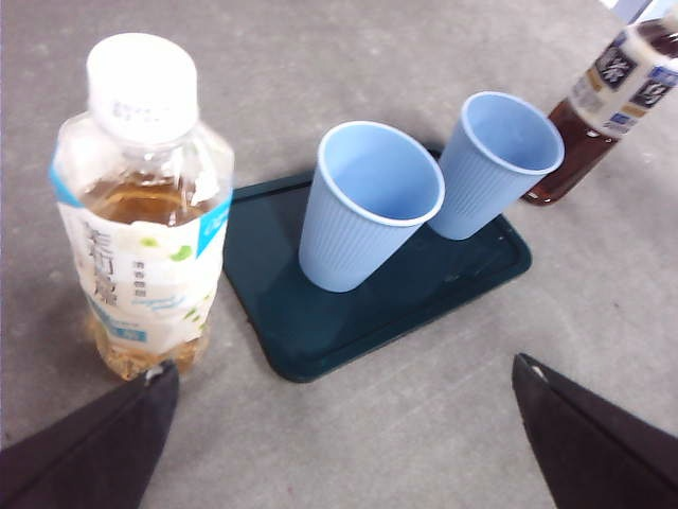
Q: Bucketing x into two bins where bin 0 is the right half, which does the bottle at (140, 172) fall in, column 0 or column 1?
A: column 1
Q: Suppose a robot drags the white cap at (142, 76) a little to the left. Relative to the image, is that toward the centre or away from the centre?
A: away from the centre
